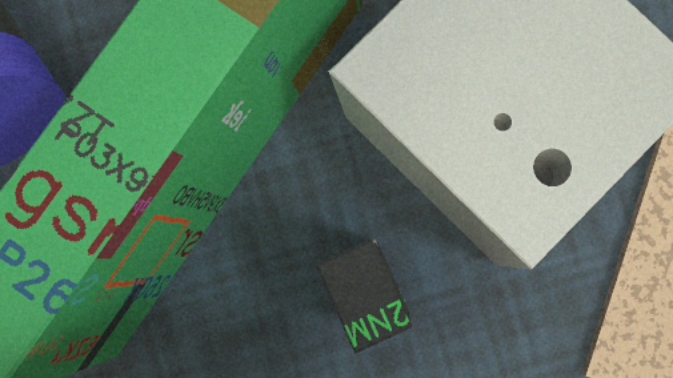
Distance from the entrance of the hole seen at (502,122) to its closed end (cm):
0.7
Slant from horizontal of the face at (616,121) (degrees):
0
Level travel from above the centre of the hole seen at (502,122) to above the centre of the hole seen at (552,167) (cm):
1.6
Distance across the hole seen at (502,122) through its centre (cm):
0.4
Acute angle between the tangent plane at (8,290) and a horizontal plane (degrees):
0
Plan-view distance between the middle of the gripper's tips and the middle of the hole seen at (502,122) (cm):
7.2
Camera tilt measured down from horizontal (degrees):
82
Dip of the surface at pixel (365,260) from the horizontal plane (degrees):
0
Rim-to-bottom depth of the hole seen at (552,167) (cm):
1.7
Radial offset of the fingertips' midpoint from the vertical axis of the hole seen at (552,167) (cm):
7.2
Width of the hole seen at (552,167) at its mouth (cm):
0.9
